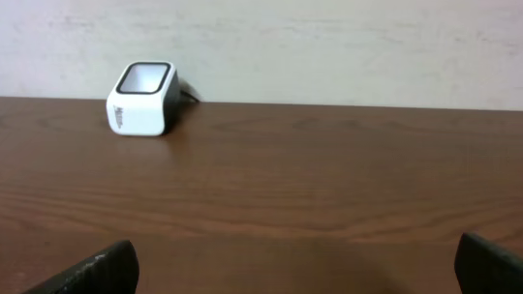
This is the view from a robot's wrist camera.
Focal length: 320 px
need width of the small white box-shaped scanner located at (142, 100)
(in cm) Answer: about 10.4 centimetres
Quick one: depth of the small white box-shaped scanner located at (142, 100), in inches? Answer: about 18.3 inches
